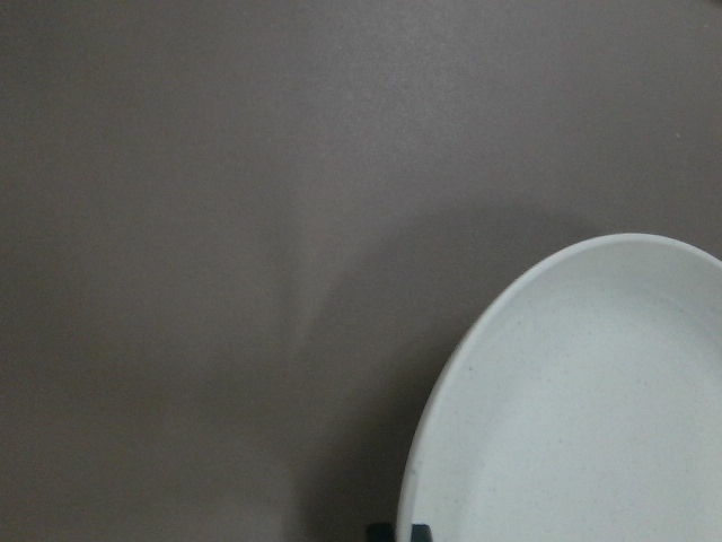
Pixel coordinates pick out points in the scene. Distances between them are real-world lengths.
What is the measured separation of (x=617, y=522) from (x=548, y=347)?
7.6cm

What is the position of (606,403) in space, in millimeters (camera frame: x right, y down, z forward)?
(97, 51, 207)

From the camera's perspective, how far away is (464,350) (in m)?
0.180

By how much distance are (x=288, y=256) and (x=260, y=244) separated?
11 mm

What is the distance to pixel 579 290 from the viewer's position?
0.198 meters

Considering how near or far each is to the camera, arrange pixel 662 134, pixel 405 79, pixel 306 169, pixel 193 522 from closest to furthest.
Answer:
pixel 193 522 → pixel 306 169 → pixel 405 79 → pixel 662 134

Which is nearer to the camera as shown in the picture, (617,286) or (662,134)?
(617,286)

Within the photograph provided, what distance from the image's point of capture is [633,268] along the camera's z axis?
20.0 centimetres

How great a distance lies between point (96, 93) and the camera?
177 millimetres

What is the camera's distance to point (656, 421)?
216 mm

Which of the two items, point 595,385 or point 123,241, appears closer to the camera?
point 123,241

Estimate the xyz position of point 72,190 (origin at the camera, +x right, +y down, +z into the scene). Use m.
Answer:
(-0.094, -0.027, 0.170)

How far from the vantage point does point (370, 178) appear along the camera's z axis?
20.4cm

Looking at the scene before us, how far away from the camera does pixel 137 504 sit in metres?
0.162

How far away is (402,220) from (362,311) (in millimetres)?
40

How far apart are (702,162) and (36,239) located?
297 mm

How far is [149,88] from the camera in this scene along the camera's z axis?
0.600ft

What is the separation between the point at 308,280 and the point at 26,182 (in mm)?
96

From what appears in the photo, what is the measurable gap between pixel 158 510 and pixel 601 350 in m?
0.170

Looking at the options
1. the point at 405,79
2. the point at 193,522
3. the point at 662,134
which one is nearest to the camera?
the point at 193,522

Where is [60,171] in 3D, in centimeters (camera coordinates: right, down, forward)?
(-9.7, -3.3, 17.0)

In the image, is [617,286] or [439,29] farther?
[439,29]

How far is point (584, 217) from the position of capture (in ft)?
0.773
